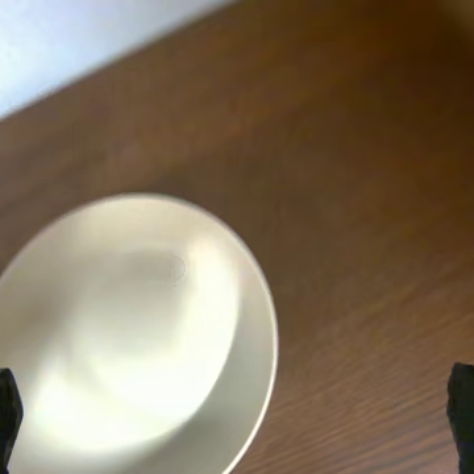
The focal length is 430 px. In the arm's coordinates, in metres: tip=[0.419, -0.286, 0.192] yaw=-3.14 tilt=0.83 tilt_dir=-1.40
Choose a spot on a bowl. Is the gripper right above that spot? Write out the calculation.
Bowl: pixel (129, 324)
Going straight down, the gripper lands at: (279, 402)
Error right in the image ~ -0.106 m
Error up in the image ~ 0.052 m
Image right, in the arm's axes = (cos(yaw), sin(yaw)) = (cos(-3.14), sin(-3.14)) = (-1.000, -0.002)
Image up, in the arm's axes = (-sin(yaw), cos(yaw)) = (0.002, -1.000)
Move = error right * image right + error up * image up = -0.106 * (-1.000, -0.002) + 0.052 * (0.002, -1.000) = (0.106, -0.052) m
New position = tip + move = (0.419, -0.286) + (0.106, -0.052) = (0.525, -0.338) m
Length of the move = sqrt(0.106**2 + (-0.052)**2) = 0.118 m
Lined up (within 0.02 m)? 0.118 >= 0.02, so no
